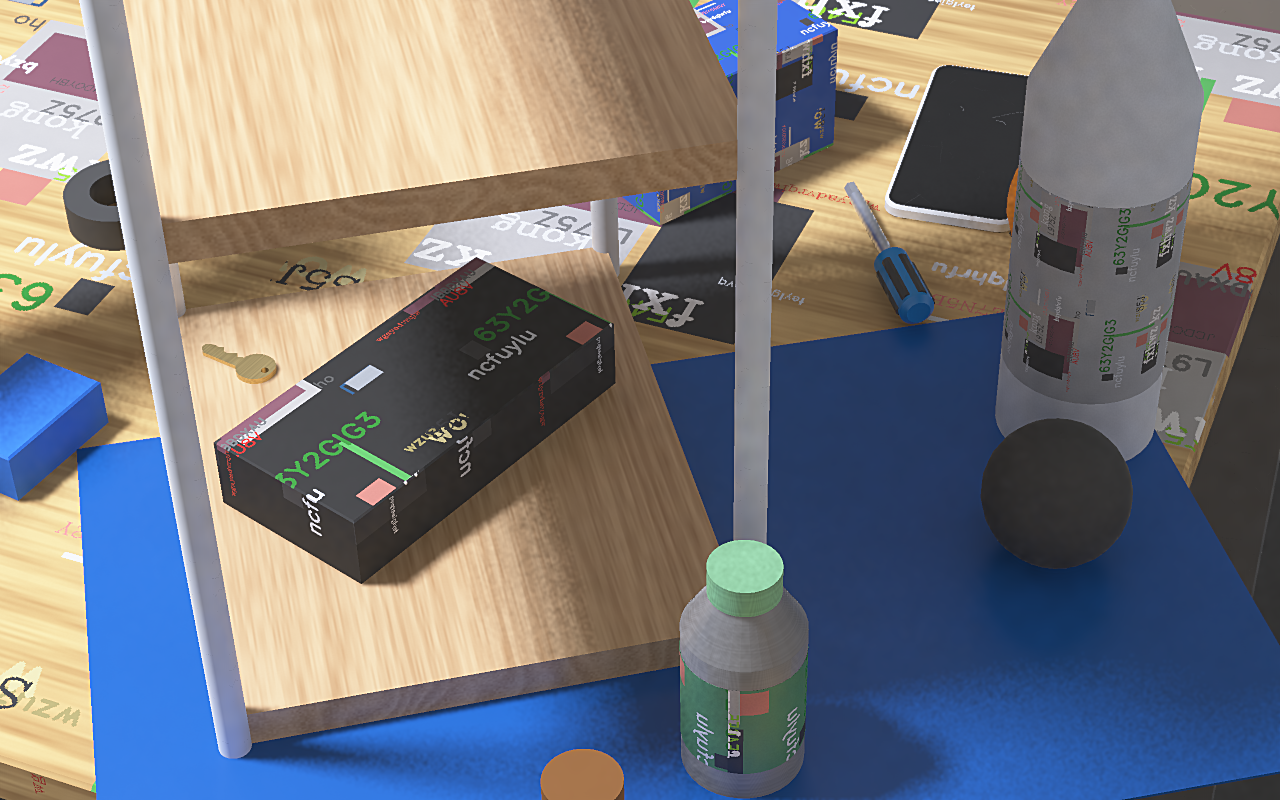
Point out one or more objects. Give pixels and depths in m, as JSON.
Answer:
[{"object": "box", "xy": [415, 417], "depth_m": 1.116}, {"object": "ball", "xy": [1056, 493], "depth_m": 1.069}]

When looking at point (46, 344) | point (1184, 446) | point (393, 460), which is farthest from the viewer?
point (46, 344)

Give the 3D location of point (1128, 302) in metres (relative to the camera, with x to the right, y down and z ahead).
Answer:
(0.217, -0.043, 1.102)

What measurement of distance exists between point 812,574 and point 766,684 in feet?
0.485

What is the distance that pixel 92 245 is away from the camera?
1315 millimetres

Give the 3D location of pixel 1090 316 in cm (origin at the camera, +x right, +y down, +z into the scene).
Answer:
(20.1, -3.7, 110.6)

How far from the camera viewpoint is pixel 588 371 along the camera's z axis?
1.166 m

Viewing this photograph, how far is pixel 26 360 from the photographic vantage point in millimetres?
1200

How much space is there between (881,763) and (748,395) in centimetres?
17.1

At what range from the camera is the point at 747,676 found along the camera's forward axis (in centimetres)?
96.7

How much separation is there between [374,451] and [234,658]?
5.29 inches

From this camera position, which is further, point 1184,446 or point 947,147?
point 947,147

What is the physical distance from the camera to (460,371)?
1141mm

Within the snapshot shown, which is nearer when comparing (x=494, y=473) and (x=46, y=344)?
(x=494, y=473)

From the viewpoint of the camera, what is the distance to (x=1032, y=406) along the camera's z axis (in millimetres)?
1153

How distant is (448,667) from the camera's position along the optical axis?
1048 mm

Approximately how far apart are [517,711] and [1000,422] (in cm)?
28.7

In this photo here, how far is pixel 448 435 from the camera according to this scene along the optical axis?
1.106 meters
